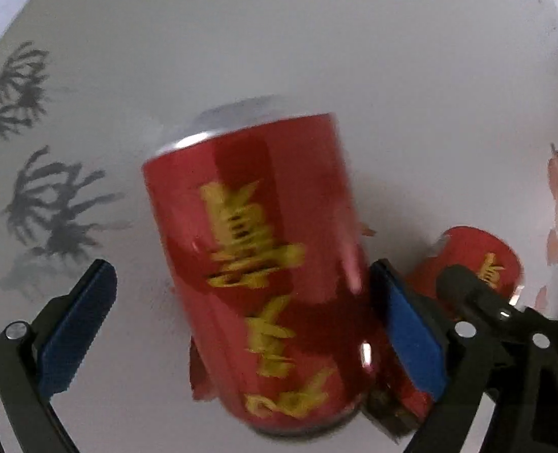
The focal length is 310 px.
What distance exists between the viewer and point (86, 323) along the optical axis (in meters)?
0.087

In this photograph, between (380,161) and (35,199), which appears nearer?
(35,199)

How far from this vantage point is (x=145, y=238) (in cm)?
12.9

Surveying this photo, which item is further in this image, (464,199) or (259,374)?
(464,199)

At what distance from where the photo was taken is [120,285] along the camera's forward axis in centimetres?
12.7

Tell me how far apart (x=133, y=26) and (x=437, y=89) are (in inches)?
8.02

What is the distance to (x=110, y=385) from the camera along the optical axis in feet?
0.415

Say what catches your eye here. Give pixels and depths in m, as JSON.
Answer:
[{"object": "round white table", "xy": [290, 17], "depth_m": 0.146}]

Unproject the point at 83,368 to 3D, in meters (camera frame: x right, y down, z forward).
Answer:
(-0.092, 0.075, 0.121)

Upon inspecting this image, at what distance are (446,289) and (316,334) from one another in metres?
0.069

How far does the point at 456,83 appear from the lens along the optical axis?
0.203 m

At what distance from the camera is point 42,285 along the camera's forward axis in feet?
0.367

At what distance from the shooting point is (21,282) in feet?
0.352

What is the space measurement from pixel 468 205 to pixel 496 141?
80 millimetres

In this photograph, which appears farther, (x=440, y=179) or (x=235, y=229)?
(x=440, y=179)

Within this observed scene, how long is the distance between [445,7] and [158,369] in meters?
0.345

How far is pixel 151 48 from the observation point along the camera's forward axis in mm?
121

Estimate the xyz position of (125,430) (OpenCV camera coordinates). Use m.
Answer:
(-0.078, 0.117, 0.130)
